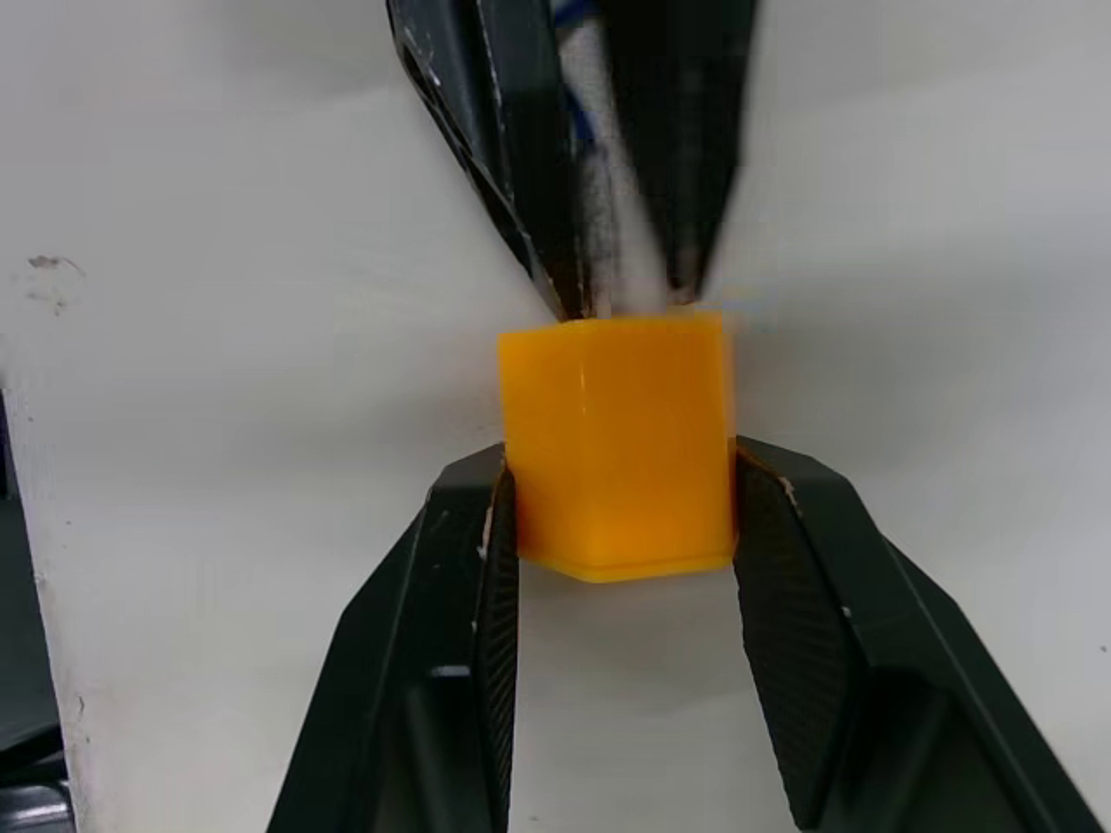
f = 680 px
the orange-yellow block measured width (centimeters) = 2.8
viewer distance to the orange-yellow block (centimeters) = 8.0
